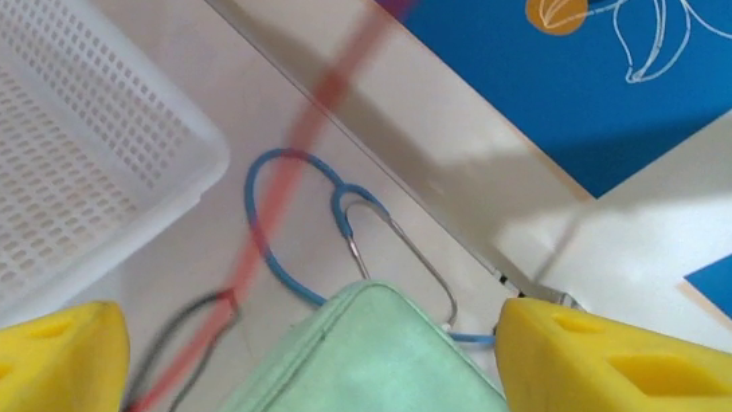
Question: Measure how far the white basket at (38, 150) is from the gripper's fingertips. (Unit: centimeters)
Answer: 43.7 cm.

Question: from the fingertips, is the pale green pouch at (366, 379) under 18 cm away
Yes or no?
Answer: No.

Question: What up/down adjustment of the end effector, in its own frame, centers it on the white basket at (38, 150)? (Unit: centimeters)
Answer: 14.4 cm down.

